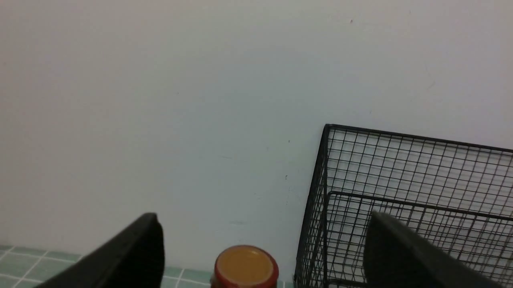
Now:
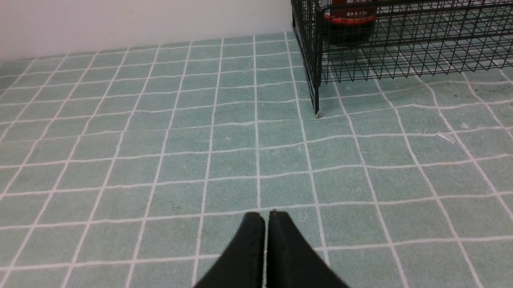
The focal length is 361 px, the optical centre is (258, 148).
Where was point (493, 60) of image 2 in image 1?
out of view
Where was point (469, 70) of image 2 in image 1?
out of view
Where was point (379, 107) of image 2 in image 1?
out of view
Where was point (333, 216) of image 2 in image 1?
out of view
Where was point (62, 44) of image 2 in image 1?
[45, 243]
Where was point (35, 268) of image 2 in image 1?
out of view
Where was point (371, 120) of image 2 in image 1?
out of view
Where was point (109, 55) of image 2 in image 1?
hidden
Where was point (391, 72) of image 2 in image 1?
out of view
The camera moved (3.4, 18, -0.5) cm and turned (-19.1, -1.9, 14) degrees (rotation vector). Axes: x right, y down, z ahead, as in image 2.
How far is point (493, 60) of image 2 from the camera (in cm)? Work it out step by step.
Same point in image 1: out of view, so can't triangulate
Estimated depth ≈ 44.4 cm
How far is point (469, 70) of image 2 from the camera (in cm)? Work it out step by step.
Same point in image 1: out of view, so can't triangulate
Estimated depth ≈ 42.9 cm
